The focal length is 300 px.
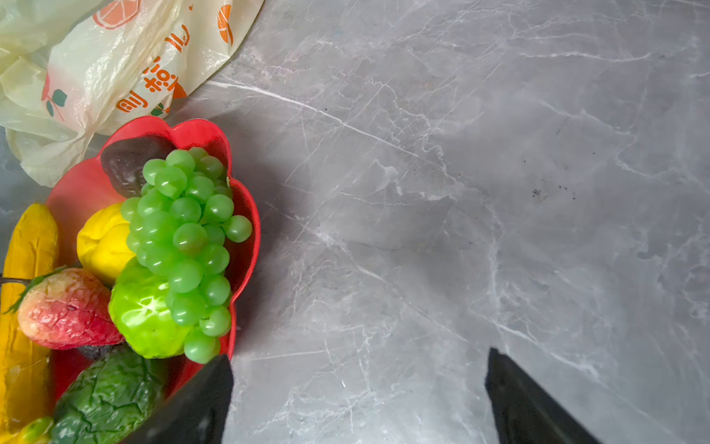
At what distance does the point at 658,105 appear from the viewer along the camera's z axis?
201 millimetres

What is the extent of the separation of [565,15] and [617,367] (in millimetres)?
240

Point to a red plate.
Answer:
(248, 266)

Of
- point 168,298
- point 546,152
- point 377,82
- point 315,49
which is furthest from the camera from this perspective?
point 315,49

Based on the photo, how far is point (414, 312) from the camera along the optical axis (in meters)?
0.22

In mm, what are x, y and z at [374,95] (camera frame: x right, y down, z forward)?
(18, -107, 263)

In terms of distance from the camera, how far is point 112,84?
0.806 ft

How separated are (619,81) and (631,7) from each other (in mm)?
61

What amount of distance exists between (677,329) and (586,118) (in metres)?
0.13

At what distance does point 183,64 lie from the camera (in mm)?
281

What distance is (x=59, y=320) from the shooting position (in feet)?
0.67

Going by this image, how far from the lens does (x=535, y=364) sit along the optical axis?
192 mm

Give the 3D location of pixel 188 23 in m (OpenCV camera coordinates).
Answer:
(-0.156, -0.173, 0.264)

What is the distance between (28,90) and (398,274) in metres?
0.39

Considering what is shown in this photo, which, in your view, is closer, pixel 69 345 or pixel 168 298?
pixel 168 298

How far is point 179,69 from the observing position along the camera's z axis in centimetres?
27.8

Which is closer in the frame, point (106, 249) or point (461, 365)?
point (461, 365)

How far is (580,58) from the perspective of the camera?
0.724 feet
